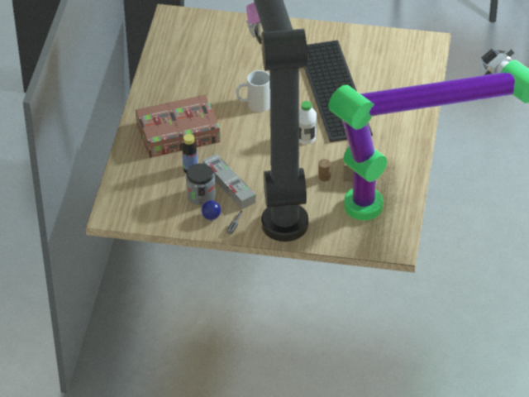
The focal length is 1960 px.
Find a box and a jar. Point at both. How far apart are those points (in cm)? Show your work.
Box: pixel (231, 182), depth ≈ 561.8 cm
Jar: pixel (200, 184), depth ≈ 553.9 cm
Offset across the image ≈ 8.5 cm
Depth offset = 561.8 - 553.9 = 7.9 cm
Distance = √(offset across the image² + depth offset²) = √(8.5² + 7.9²) = 11.6 cm
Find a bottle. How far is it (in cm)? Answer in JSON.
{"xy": [307, 123], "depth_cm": 571.8}
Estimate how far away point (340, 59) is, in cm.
601.6
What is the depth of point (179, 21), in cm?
618.0
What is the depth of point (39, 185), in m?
5.438
